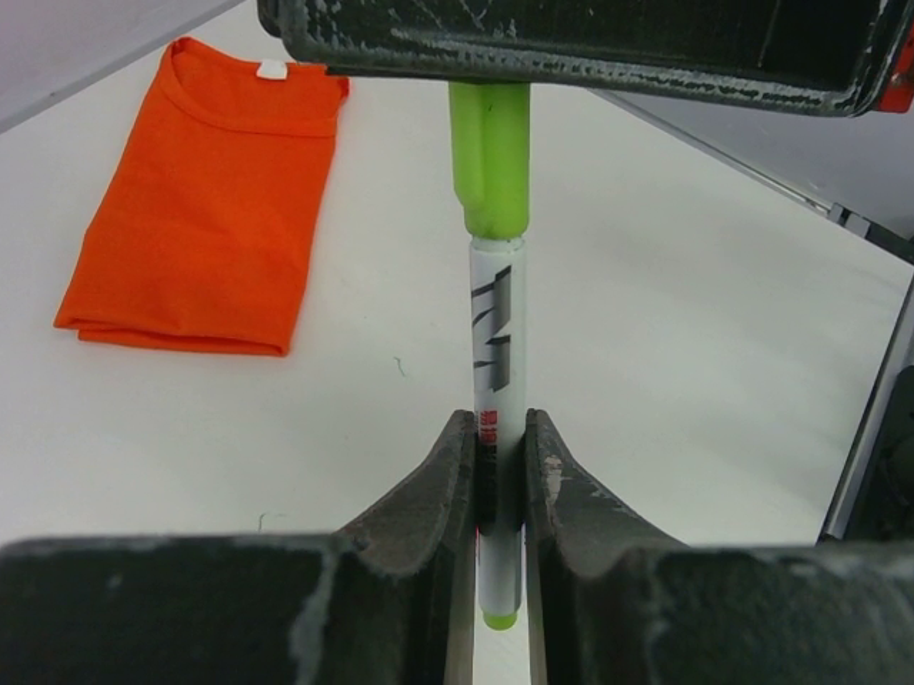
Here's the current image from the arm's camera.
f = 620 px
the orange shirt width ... 15.2 cm
